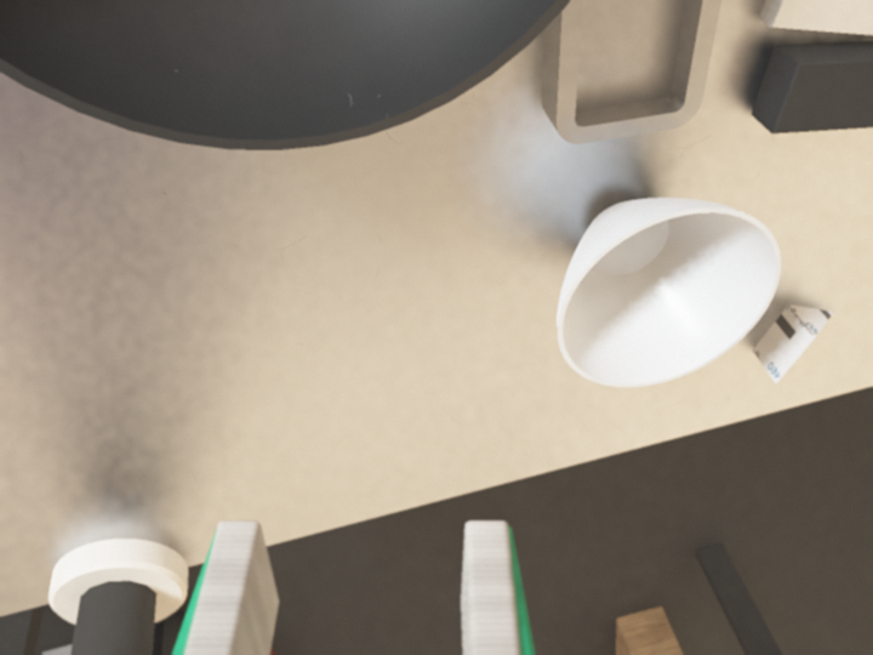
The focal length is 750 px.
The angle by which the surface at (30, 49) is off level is 72°.
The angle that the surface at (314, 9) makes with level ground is 52°.
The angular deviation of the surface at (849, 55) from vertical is 1°.
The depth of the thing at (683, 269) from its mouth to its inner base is 6 cm.
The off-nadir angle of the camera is 44°.
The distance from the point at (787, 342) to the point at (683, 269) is 12 cm.
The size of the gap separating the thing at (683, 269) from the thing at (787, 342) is 9 cm.
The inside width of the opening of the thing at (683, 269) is 11 cm.
